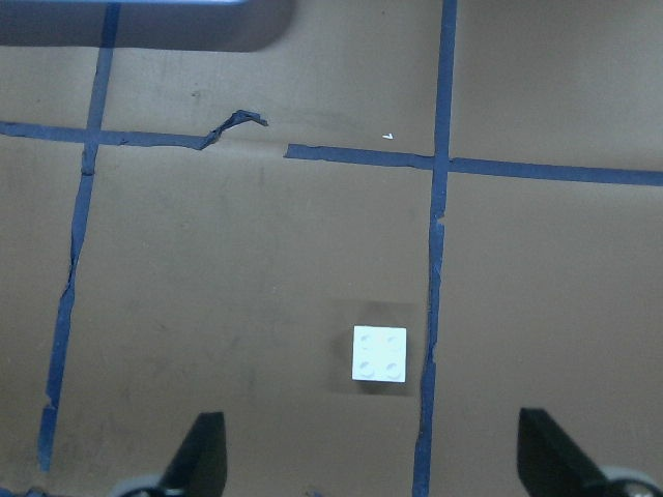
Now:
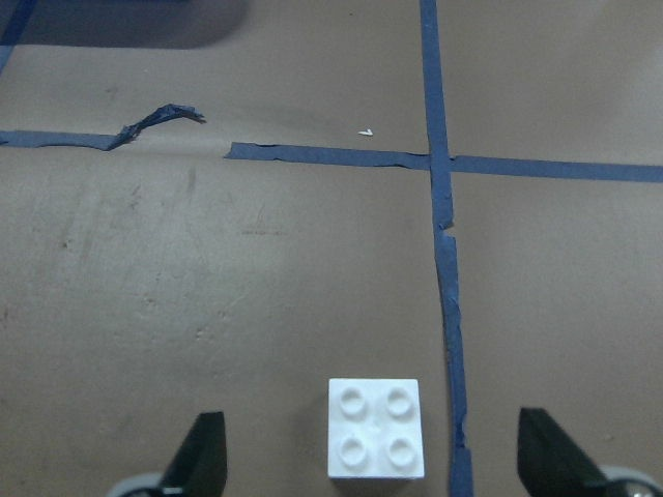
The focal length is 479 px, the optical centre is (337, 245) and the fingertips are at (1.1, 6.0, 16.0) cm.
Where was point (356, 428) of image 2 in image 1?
[368, 355]
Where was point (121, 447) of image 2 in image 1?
[235, 354]
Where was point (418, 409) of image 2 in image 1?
[404, 347]
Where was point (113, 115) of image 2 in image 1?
[200, 118]
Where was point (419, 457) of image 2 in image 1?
[402, 372]
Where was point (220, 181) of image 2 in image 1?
[281, 176]
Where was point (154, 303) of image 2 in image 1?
[245, 268]
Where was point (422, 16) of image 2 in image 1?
[443, 15]
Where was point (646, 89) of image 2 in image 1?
[618, 97]
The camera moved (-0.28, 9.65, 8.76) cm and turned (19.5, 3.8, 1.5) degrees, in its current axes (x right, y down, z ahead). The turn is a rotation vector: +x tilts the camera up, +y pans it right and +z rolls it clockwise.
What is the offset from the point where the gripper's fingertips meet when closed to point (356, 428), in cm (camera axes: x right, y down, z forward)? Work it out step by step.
Match in image 1: (368, 355)
Lens distortion: small
Corrected for the turn = (368, 355) rotated by (-19.5, -3.8, -1.5) degrees = (344, 548)
Disparity in y = 548 − 428 = 120 px
Pixels from centre = 548 − 245 = 303 px
Depth = (focal length × move down − pixels from centre × move ahead) ÷ disparity = (479 × 9.65 − 303 × 8.76) ÷ 120 = (4622.35 − 2654.28) ÷ 120 = 1968.07 ÷ 120 = 16.4 cm
Right of the camera = (x − centre x) × depth ÷ focal length = (356 − 337) × 16.4 ÷ 479 = 0.7 cm
Down from the camera = (y − centre y) × depth ÷ focal length = (428 − 245) × 16.4 ÷ 479 = 6.3 cm
Offset = (right, down, depth) − fingertips = (0.7, 6.3, 16.4) − (1.1, 6.0, 16.0) = (-0.4, 0.3, 0.4) cm
Between the fingers? yes
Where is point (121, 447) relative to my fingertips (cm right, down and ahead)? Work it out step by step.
Match in image 1: (235, 354)
Lens distortion: small
Corrected for the turn = (235, 354) rotated by (-19.5, -3.8, -1.5) degrees = (188, 556)
Disparity in y = 556 − 447 = 109 px
Pixels from centre = 556 − 245 = 311 px
Depth = (focal length × move down − pixels from centre × move ahead) ÷ disparity = (479 × 9.65 − 311 × 8.76) ÷ 109 = (4622.35 − 2724.36) ÷ 109 = 1897.99 ÷ 109 = 17.4 cm
Right of the camera = (x − centre x) × depth ÷ focal length = (121 − 337) × 17.4 ÷ 479 = -7.8 cm
Down from the camera = (y − centre y) × depth ÷ focal length = (447 − 245) × 17.4 ÷ 479 = 7.3 cm
Offset = (right, down, depth) − fingertips = (-7.8, 7.3, 17.4) − (1.1, 6.0, 16.0) = (-8.9, 1.3, 1.4) cm
Between the fingers? no
